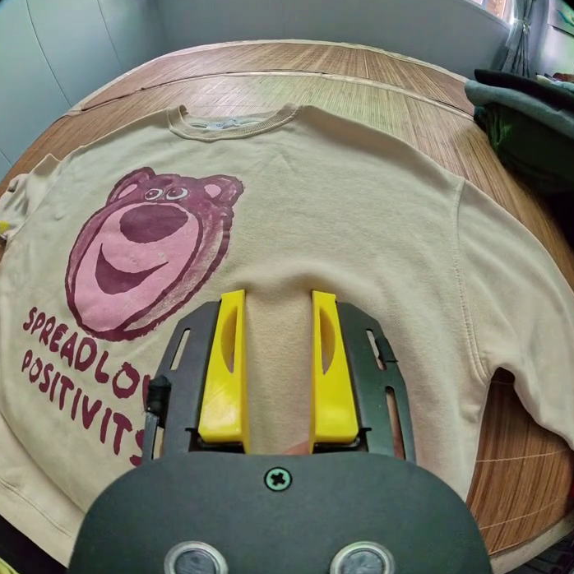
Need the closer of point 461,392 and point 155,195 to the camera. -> point 461,392
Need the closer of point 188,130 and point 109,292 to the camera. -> point 109,292
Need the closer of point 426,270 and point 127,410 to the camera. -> point 127,410
